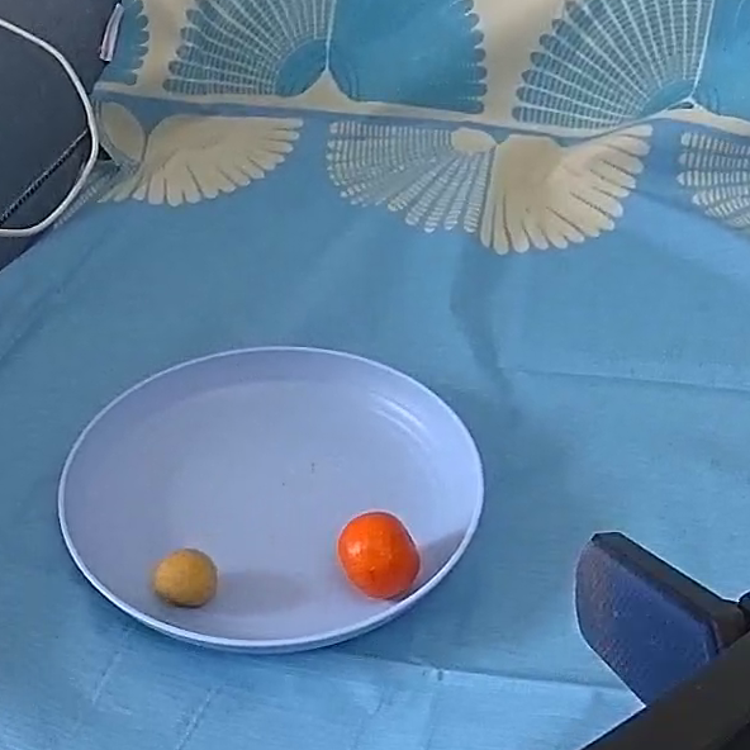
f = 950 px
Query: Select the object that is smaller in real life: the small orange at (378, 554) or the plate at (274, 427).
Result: The small orange.
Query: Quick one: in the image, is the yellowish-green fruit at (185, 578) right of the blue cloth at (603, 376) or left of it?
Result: Left.
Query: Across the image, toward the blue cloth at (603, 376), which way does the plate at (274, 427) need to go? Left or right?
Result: Right.
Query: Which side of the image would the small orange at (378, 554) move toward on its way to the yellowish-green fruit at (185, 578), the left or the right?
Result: Left.
